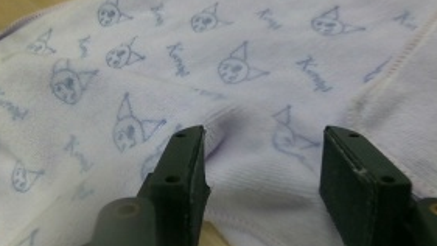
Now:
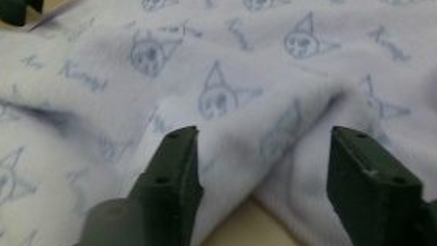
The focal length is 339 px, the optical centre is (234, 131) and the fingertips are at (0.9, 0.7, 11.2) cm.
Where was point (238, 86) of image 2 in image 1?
[144, 118]
